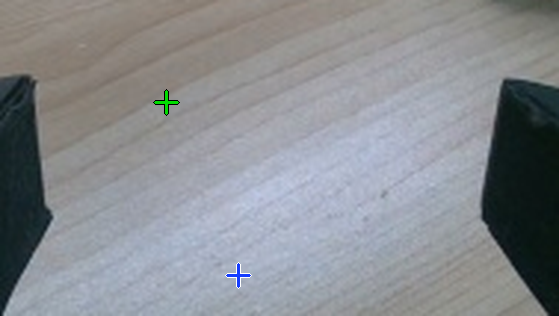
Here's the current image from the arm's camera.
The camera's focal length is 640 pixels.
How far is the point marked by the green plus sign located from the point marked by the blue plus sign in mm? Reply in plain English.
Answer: About 51 millimeters, straight-line.
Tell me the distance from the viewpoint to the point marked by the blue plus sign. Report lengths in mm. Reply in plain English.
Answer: 151 millimeters or so.
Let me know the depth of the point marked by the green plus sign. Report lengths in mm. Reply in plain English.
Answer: Approximately 170 millimeters.
